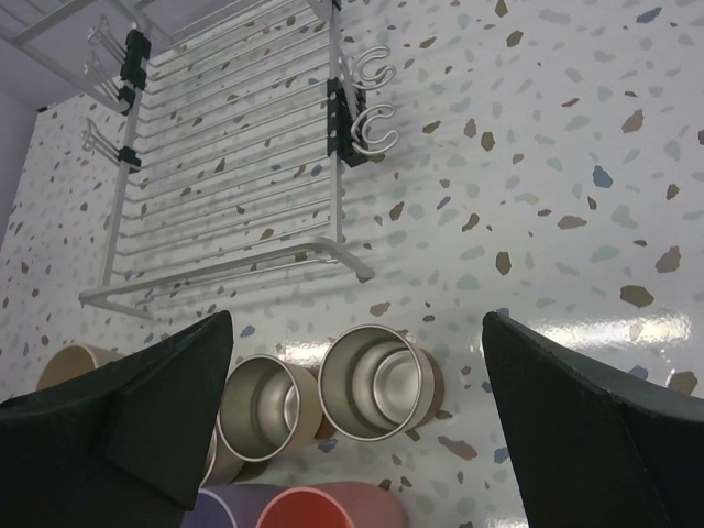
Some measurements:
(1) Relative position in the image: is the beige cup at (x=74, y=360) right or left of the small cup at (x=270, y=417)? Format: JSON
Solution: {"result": "left"}
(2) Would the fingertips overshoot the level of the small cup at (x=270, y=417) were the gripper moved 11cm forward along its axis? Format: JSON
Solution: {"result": true}
